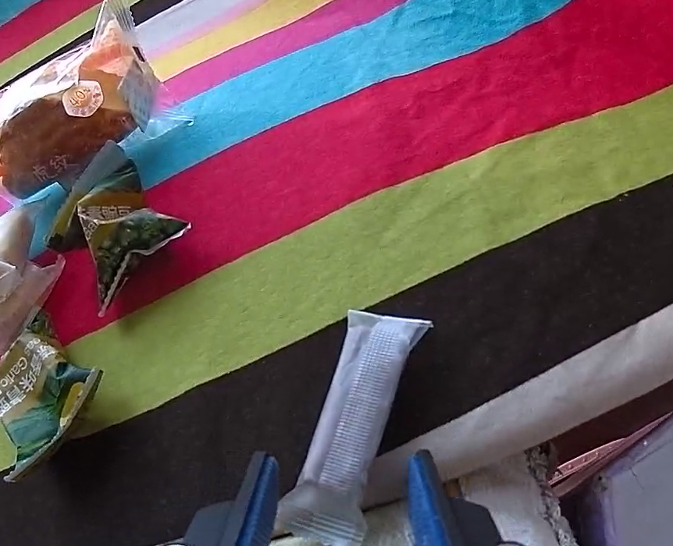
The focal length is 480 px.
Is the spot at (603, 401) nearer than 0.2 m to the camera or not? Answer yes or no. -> yes
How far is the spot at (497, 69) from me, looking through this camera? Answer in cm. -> 20.5
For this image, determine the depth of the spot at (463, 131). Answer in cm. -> 18.6
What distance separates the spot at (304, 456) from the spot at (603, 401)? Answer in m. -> 0.088
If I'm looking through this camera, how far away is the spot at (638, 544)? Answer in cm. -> 10.8
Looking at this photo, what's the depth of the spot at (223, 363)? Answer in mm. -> 153
